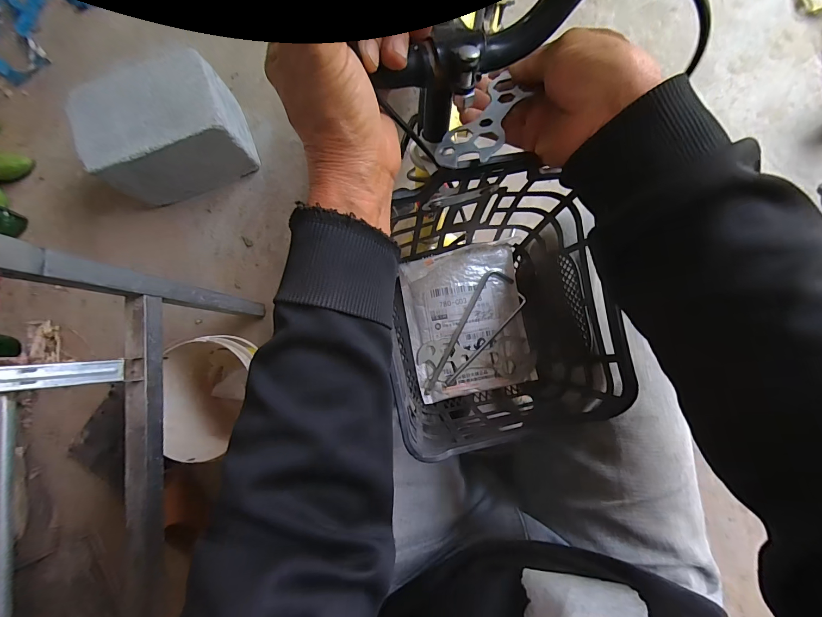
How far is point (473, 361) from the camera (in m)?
0.38
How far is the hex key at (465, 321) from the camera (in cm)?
37.8
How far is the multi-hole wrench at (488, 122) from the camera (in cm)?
25.6
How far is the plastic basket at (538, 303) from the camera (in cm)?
32.1
